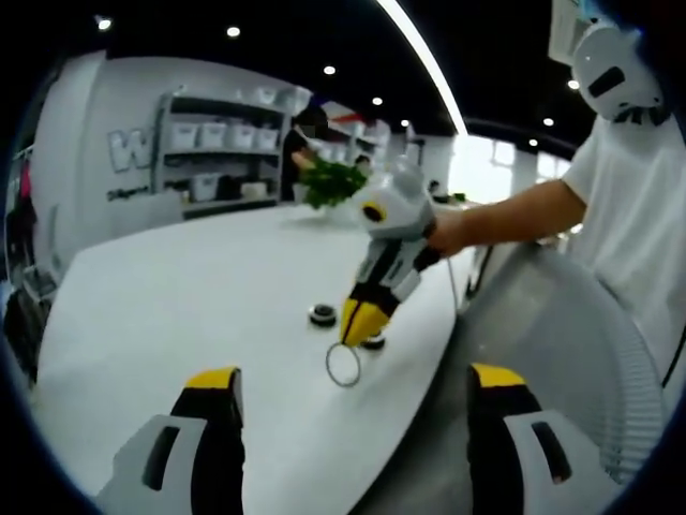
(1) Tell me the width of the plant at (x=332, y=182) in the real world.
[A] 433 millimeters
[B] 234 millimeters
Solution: [B]
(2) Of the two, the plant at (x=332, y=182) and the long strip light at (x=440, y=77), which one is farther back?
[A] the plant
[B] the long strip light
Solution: [B]
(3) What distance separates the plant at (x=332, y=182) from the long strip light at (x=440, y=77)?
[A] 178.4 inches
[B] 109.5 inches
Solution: [B]
